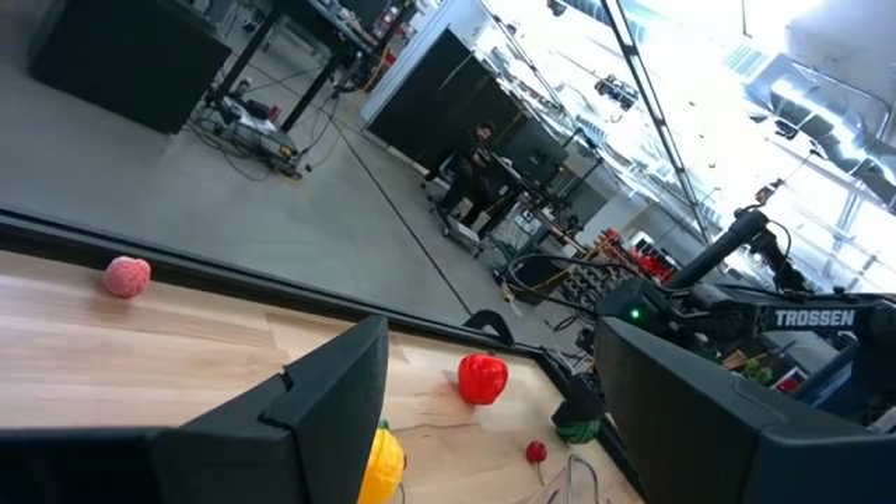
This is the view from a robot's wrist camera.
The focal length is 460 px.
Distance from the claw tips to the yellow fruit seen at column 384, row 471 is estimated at 21 centimeters.
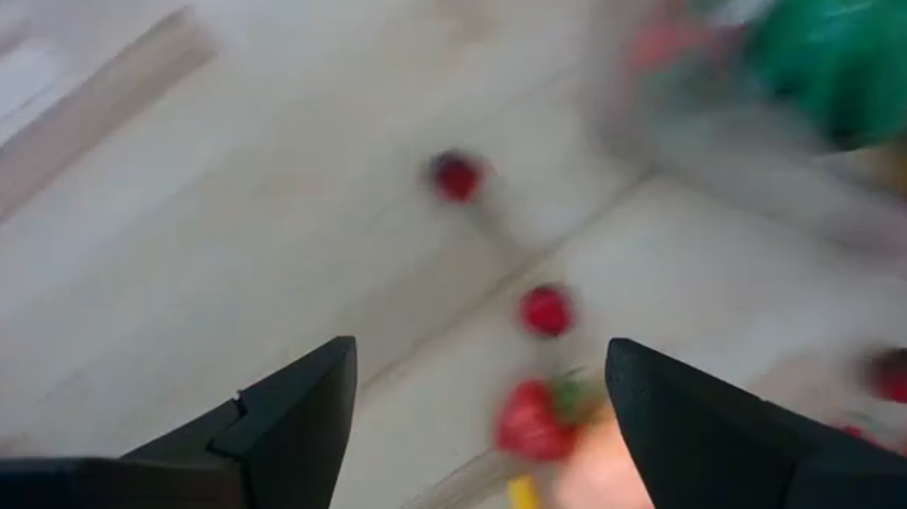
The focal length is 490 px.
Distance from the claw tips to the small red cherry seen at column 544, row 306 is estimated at 9 centimeters.
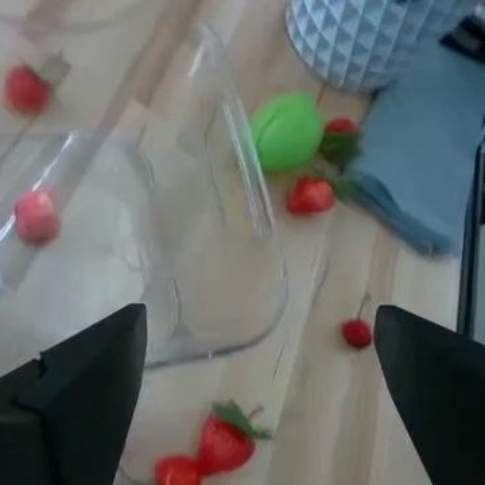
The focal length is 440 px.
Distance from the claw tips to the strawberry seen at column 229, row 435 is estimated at 15 centimeters.
